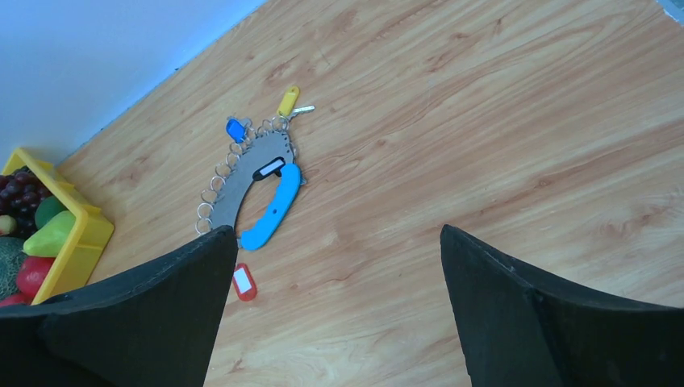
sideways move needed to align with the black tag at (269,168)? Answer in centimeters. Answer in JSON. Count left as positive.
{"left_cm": 8.0}
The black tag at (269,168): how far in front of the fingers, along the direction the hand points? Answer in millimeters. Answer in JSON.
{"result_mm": 211}
